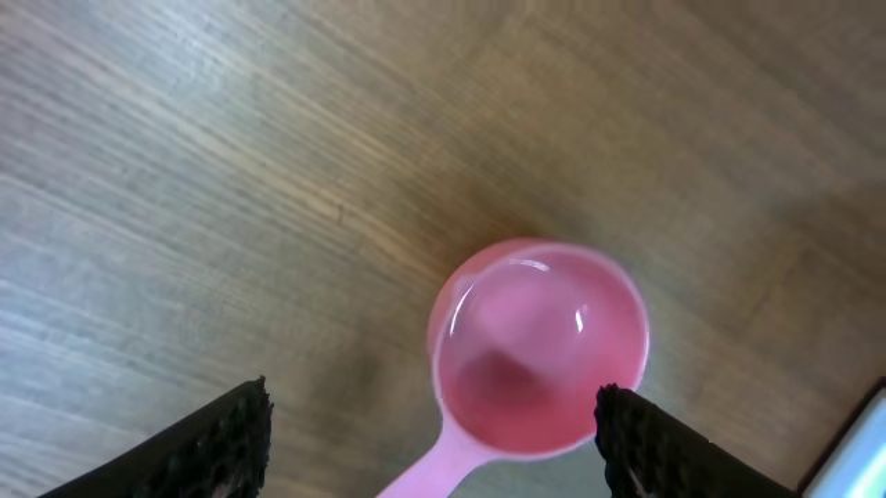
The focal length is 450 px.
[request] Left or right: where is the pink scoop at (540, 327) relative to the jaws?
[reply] Right
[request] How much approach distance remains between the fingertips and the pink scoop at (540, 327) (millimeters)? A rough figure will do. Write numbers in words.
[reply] Seventy-two millimetres
